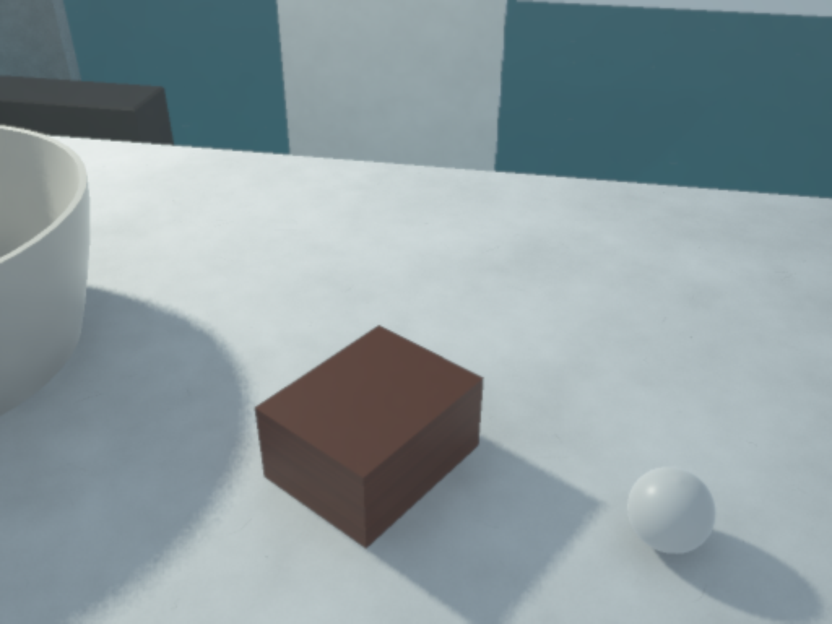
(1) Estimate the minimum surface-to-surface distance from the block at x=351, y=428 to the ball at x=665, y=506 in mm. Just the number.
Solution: 66
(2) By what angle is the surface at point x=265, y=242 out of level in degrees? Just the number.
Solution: 0
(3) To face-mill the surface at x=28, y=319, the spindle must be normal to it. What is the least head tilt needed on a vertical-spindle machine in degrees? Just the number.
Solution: 76
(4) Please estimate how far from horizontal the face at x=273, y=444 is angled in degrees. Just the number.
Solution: 90
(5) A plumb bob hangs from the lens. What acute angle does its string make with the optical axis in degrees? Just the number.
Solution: 55
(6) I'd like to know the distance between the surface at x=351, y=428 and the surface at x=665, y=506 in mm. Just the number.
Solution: 113
